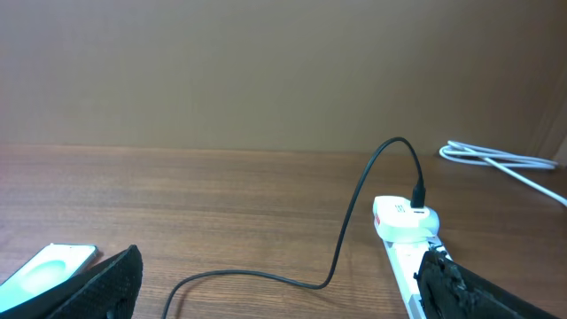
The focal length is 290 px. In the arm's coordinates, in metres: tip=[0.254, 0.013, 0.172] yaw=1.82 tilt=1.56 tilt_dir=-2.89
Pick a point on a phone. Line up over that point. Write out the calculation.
Phone: at (62, 260)
Spot straight below the gripper: below the image
Error right in the image: about -0.253 m
Error up in the image: about 0.177 m
Image right, in the arm's axes = (cos(yaw), sin(yaw)) = (cos(1.82), sin(1.82)) = (-0.247, 0.969)
Image up, in the arm's axes = (-sin(yaw), cos(yaw)) = (-0.969, -0.247)
Move = error right * image right + error up * image up = -0.253 * (-0.247, 0.969) + 0.177 * (-0.969, -0.247) = (-0.109, -0.289) m
New position = tip + move = (0.254, 0.013) + (-0.109, -0.289) = (0.145, -0.276) m
Distance to move = sqrt((-0.109)^2 + (-0.289)^2) = 0.309 m
Lined up already (within 0.02 m)? 0.309 >= 0.02, so no
